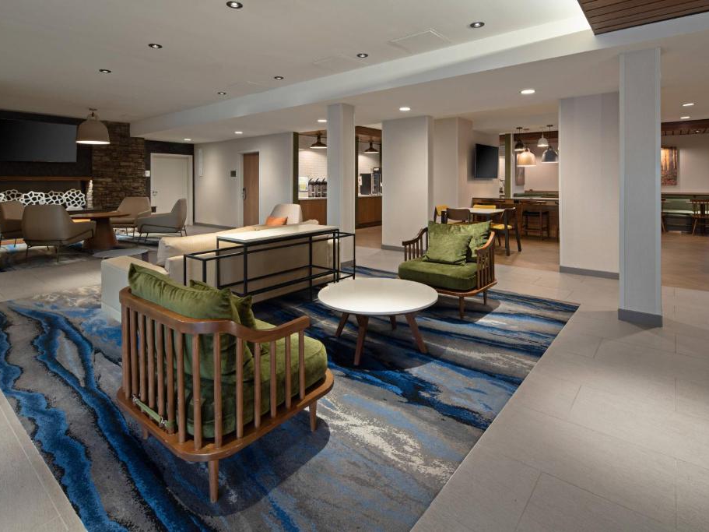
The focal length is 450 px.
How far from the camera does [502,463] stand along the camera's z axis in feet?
6.50

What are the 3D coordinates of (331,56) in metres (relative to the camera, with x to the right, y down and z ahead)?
(-0.26, -2.37, 5.08)

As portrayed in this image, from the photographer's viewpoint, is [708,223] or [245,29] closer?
[245,29]

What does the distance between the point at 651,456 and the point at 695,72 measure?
429cm

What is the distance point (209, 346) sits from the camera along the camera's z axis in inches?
68.1

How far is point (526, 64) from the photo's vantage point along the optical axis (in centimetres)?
429

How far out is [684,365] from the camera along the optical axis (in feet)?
9.91

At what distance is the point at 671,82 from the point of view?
4874mm

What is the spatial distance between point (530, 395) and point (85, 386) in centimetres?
271

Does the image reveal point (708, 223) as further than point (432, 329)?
Yes

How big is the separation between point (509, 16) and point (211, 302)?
3732 mm

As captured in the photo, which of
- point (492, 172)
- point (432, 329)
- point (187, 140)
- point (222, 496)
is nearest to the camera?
point (222, 496)

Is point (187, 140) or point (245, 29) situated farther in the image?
point (187, 140)

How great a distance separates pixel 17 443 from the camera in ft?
7.14

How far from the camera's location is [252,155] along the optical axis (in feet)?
37.3

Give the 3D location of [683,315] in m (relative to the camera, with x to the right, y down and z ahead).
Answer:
(3.11, 0.46, 4.12)

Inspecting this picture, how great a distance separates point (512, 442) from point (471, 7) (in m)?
3.39

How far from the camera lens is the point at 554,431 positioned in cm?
224

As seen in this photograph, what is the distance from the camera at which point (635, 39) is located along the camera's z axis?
366cm

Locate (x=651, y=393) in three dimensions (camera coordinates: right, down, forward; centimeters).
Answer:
(177, 76, 262)

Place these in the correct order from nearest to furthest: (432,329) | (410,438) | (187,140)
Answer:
(410,438)
(432,329)
(187,140)

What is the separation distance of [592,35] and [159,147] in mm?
10684

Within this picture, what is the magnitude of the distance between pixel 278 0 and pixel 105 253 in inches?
236
